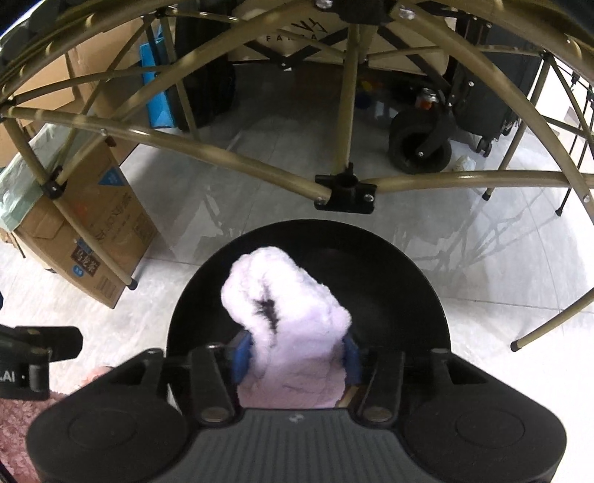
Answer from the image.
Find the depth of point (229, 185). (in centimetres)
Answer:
66.3 centimetres
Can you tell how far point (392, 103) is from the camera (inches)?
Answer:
35.1 inches
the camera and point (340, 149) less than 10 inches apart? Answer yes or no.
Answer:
yes
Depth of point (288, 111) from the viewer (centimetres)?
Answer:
85.0 centimetres
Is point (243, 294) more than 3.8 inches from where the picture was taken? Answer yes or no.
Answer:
yes
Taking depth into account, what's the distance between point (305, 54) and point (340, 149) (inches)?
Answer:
18.6 inches
